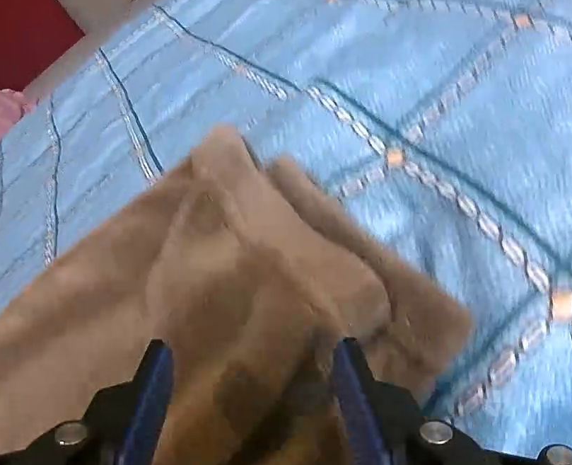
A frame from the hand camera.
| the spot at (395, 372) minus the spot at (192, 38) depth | -16.6 in |
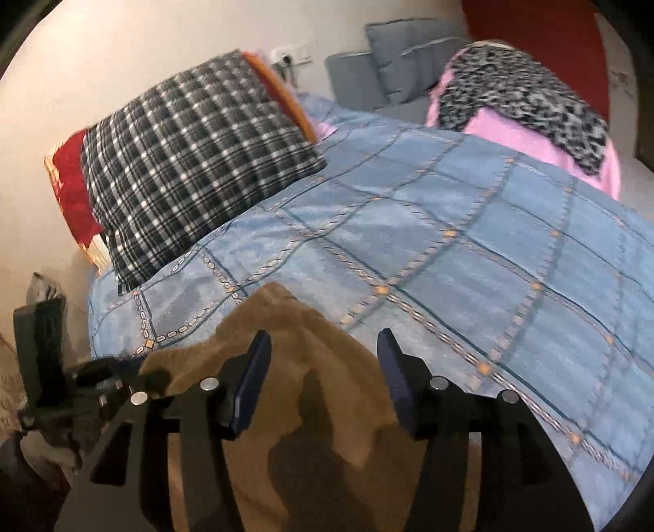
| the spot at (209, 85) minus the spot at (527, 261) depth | 4.5 in |
